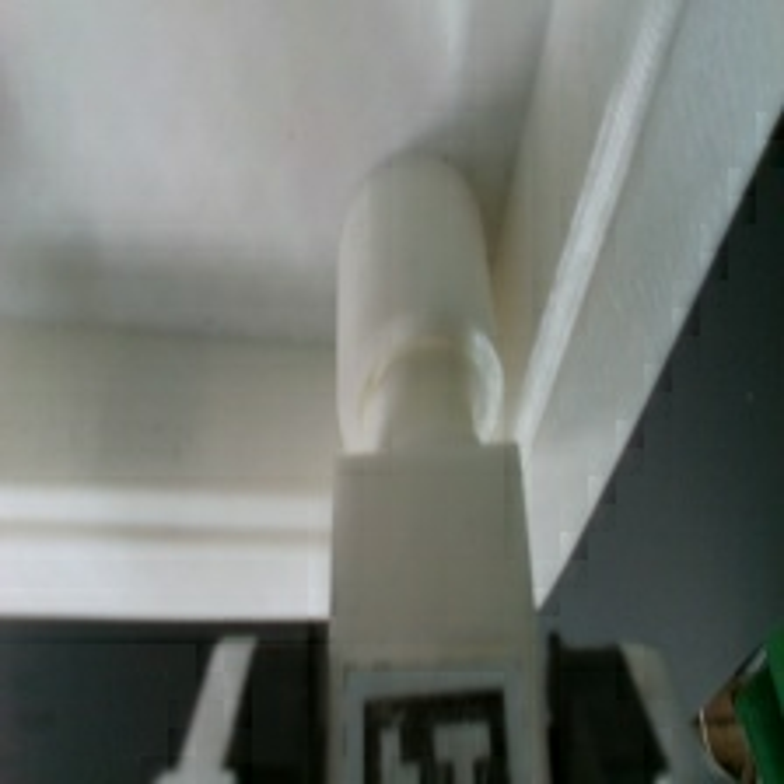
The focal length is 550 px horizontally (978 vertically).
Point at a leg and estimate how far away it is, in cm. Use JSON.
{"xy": [439, 386], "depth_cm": 8.6}
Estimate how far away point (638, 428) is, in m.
0.17
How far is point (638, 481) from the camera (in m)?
0.18
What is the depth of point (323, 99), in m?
0.11
